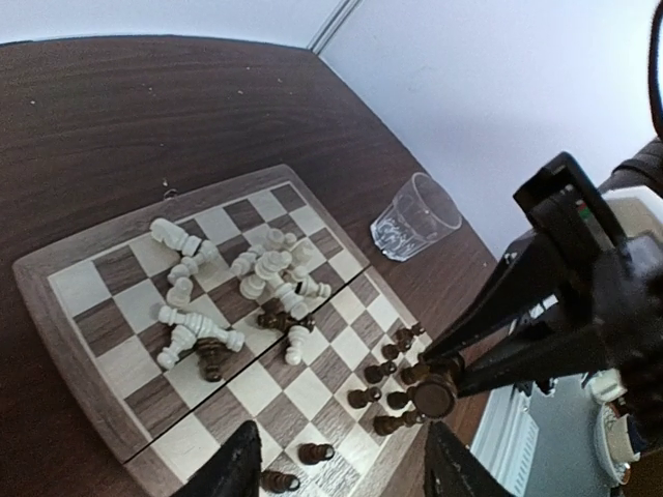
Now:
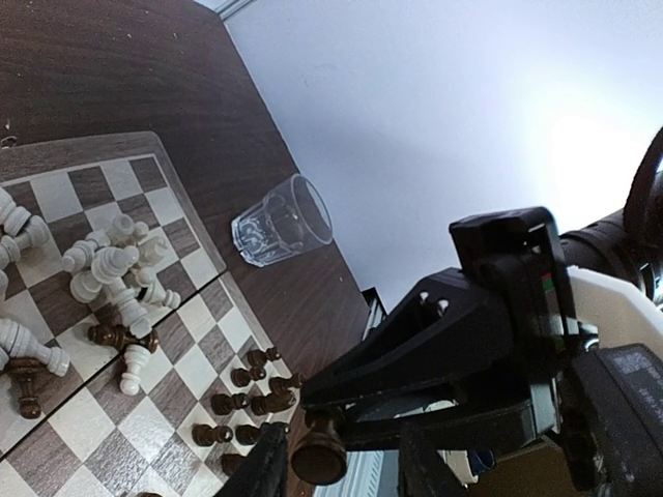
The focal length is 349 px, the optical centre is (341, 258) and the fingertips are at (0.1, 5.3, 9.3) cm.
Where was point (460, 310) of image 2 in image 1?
[519, 255]
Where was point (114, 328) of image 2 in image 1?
[278, 315]
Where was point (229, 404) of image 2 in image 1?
[379, 372]
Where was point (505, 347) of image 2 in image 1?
[560, 273]
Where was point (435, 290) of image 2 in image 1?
[514, 248]
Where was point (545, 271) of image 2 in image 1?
[579, 203]
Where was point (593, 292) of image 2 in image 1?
[620, 206]
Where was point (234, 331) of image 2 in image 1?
[382, 314]
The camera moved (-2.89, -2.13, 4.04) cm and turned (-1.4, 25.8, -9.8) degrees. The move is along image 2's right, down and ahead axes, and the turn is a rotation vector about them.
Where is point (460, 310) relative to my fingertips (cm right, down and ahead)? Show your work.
In image 1: (519, 255)
Lens distortion: too large to triangulate
Depth by eye ≈ 10.6 cm
Right of the camera ≈ 3.8 cm
Down from the camera ≈ 1.6 cm
From the fingertips = (right, down, depth) − fingertips = (3.8, 1.6, 10.6) − (0.1, 5.3, 9.3) = (3.7, -3.7, 1.3) cm
Between the fingers? no
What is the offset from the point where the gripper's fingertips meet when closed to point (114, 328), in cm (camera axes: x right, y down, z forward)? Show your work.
In image 1: (278, 315)
Lens distortion: too large to triangulate
Depth by eye ≈ 16.4 cm
Right of the camera ≈ -12.6 cm
Down from the camera ≈ 3.9 cm
From the fingertips = (right, down, depth) − fingertips = (-12.6, 3.9, 16.4) − (0.1, 5.3, 9.3) = (-12.7, -1.4, 7.1) cm
Between the fingers? no
